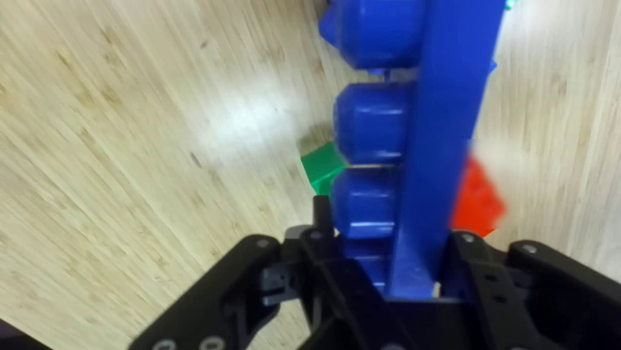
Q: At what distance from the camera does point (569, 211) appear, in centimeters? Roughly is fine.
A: 43 centimeters.
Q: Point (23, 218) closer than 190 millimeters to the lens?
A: No.
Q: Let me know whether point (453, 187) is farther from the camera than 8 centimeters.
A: Yes.
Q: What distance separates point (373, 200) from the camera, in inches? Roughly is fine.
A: 5 inches.
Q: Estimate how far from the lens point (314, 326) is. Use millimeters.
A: 108 millimeters.
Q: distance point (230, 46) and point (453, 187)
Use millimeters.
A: 183 millimeters.
